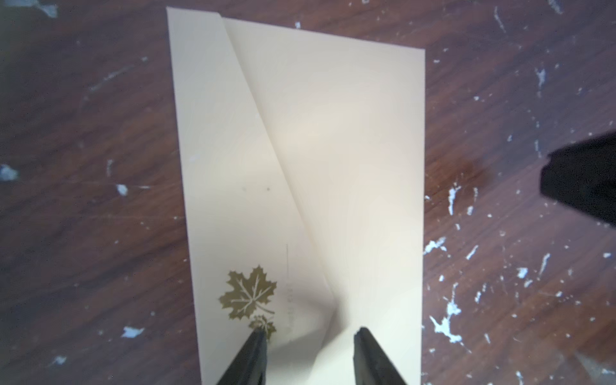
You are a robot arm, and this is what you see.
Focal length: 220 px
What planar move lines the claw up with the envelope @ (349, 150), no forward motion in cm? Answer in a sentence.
Move the gripper 1.9 cm right and 6.3 cm up.
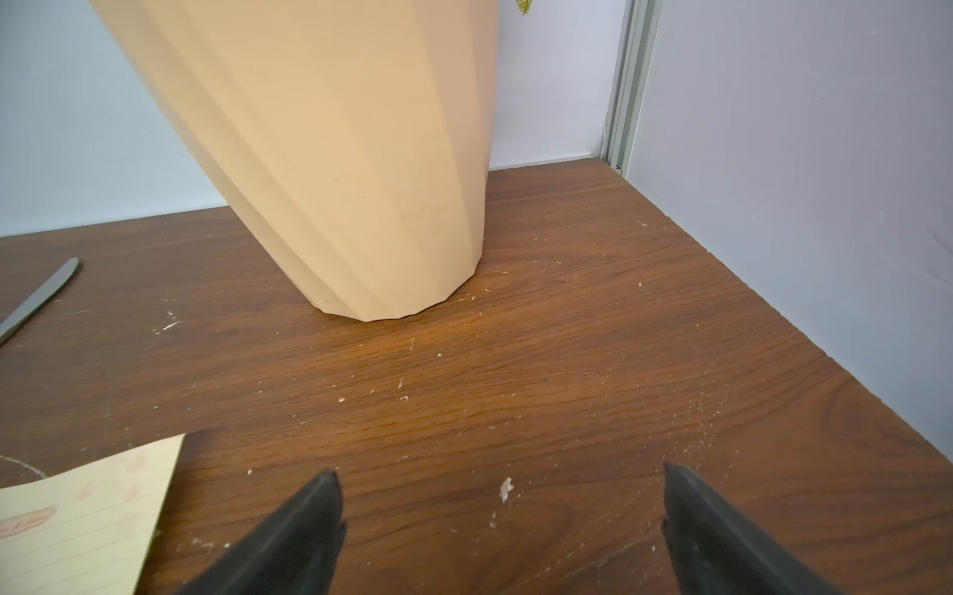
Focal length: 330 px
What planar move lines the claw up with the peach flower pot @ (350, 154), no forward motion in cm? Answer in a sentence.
Move the gripper 6.9 cm left and 7.3 cm up.
